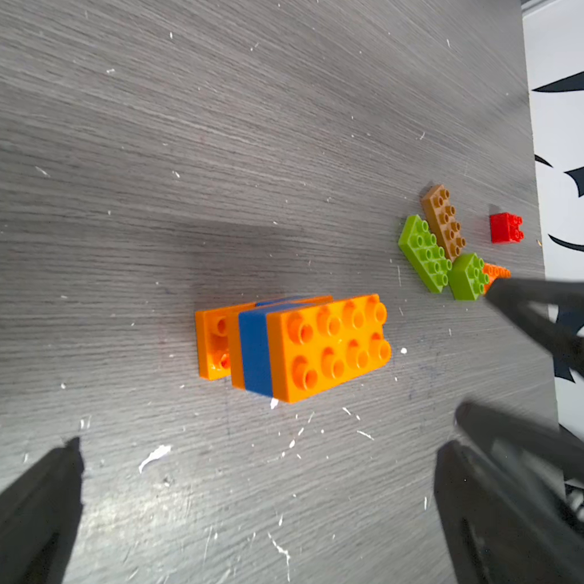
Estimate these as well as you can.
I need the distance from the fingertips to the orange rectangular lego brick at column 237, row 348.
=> It measures 2.8 in.
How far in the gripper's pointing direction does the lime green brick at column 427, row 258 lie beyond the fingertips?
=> About 8.9 in.
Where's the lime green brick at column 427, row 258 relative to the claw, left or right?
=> The lime green brick at column 427, row 258? right.
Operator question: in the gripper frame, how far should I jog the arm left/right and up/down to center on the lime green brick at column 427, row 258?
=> Move the gripper 6.0 in right and 2.4 in down.
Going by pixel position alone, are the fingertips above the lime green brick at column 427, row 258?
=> No.
